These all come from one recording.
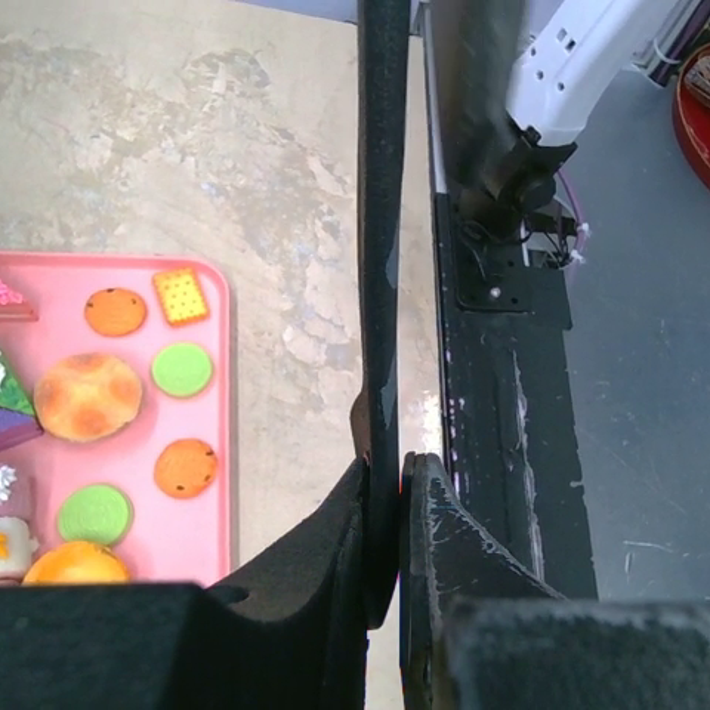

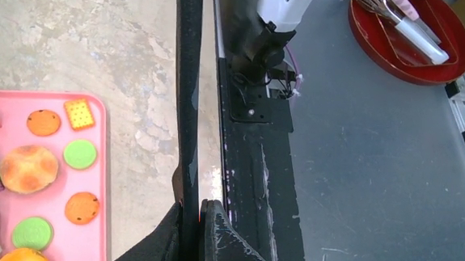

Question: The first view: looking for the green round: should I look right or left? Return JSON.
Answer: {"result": "left"}

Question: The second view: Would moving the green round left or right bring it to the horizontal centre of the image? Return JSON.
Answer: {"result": "right"}

